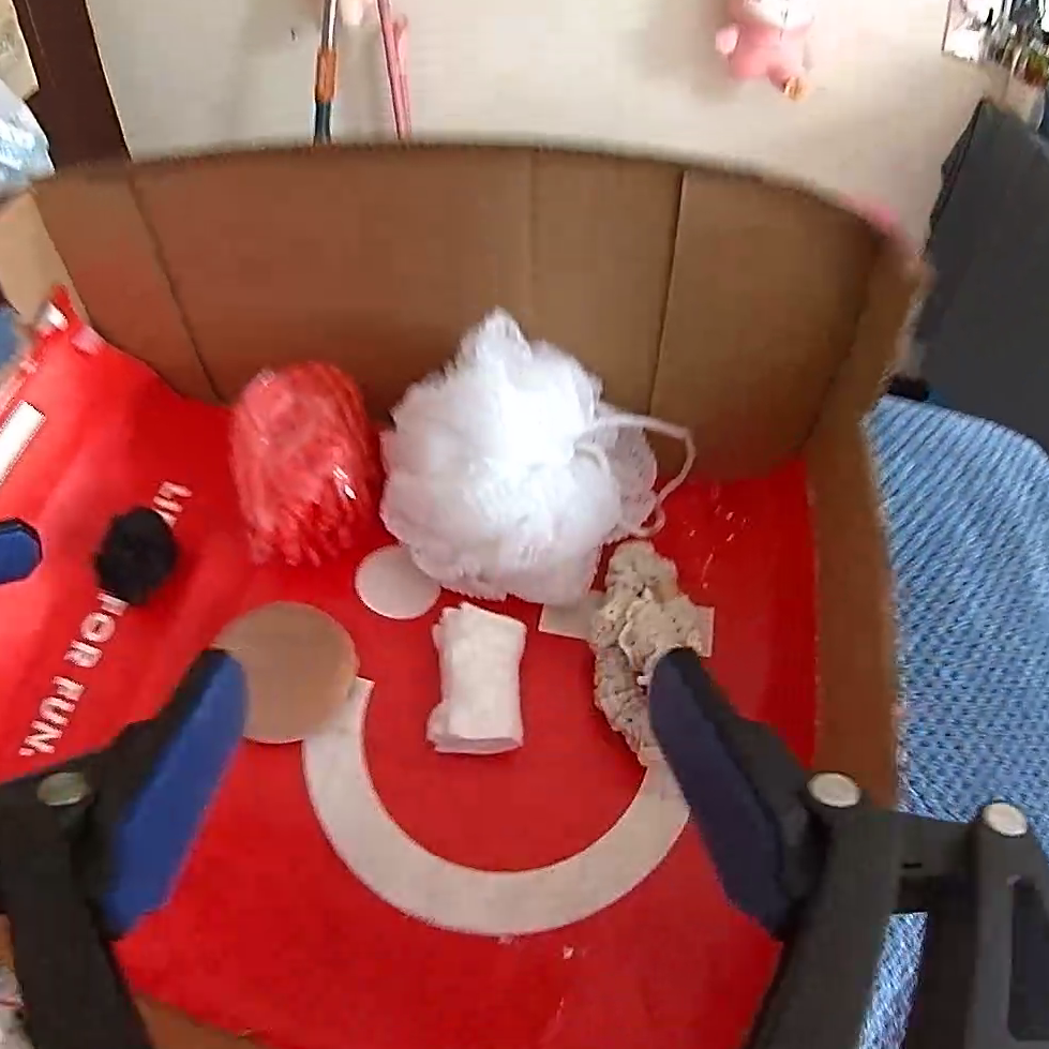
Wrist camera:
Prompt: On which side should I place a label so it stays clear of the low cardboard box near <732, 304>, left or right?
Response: left

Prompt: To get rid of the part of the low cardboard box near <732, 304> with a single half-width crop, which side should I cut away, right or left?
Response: right

